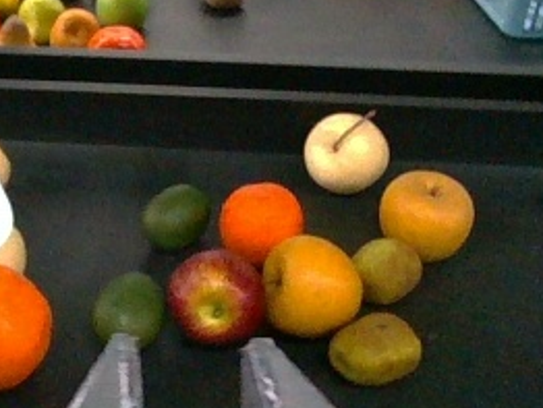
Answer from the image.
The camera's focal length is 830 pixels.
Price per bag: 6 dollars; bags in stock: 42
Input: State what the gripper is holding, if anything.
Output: The gripper isn't holding anything.
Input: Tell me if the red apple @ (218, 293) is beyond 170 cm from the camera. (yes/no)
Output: no
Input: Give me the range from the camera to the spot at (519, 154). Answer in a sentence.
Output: From the lens, the spot at (519, 154) is about 100.1 cm away.
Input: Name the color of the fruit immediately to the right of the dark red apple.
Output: Yellow-orange
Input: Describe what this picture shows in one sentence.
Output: Assorted round fruits, including a red apple, orange fruits and green ones, lie on a dark surface in front of a gripper, with more fruit in the background.
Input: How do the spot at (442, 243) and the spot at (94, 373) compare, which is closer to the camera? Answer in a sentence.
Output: The nearer to the camera, of the spot at (442, 243) and the spot at (94, 373), is the spot at (94, 373).
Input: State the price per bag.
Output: 6 dollars
